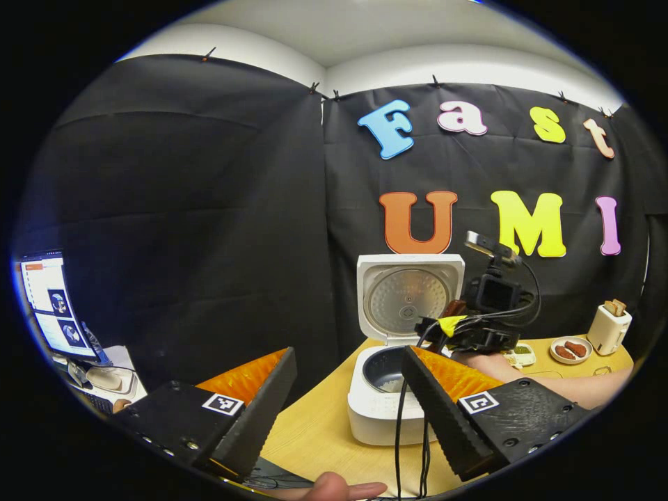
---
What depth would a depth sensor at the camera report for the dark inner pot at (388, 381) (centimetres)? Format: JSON {"answer_cm": 41.7}
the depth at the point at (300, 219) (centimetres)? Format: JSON {"answer_cm": 87.2}
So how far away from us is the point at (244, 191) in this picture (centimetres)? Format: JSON {"answer_cm": 70.9}
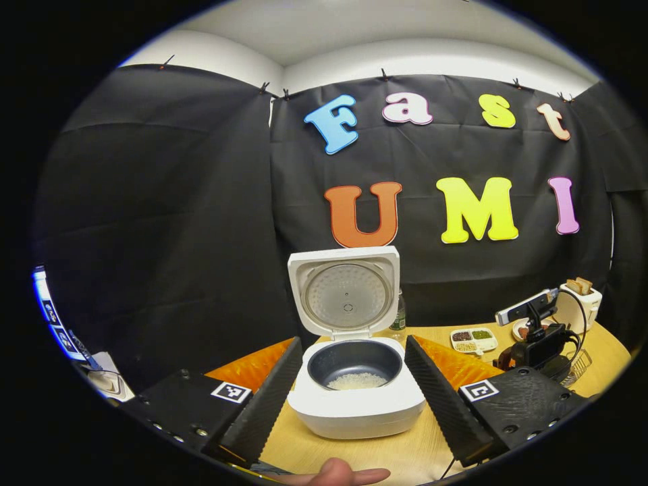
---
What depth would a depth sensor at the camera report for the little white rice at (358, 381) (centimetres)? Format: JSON {"answer_cm": 38.5}
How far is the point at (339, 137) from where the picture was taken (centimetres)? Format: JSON {"answer_cm": 85.7}
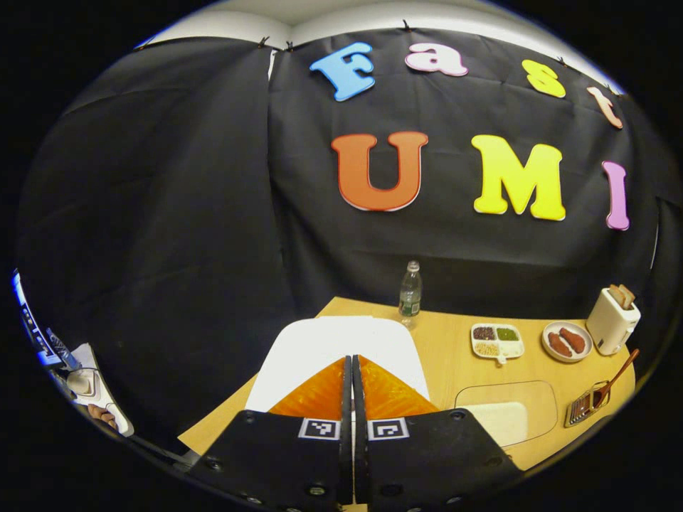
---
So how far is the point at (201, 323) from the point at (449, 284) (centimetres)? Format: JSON {"answer_cm": 83.9}
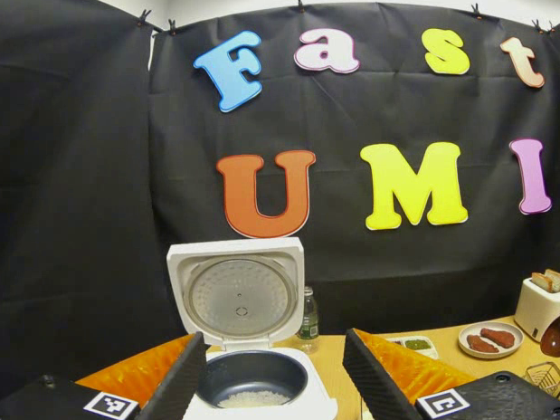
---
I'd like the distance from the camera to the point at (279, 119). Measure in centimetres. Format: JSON {"answer_cm": 89.7}
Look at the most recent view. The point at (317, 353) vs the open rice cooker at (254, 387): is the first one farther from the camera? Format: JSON {"answer": true}
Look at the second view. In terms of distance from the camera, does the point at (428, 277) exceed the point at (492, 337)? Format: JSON {"answer": true}
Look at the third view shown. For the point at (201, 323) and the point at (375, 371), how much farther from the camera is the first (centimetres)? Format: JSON {"answer_cm": 50.4}
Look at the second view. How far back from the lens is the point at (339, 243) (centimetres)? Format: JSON {"answer_cm": 89.0}
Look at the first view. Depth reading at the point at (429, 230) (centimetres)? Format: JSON {"answer_cm": 81.1}
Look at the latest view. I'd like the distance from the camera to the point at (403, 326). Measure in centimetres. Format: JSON {"answer_cm": 80.4}
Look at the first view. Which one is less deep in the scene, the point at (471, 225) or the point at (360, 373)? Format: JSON {"answer": "point at (360, 373)"}
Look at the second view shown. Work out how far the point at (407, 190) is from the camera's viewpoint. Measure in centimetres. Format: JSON {"answer_cm": 77.9}
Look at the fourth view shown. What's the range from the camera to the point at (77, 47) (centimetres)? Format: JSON {"answer_cm": 61.3}
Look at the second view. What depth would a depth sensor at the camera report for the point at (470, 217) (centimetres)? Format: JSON {"answer_cm": 67.9}
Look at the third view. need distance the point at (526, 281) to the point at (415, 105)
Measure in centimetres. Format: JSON {"answer_cm": 76.8}
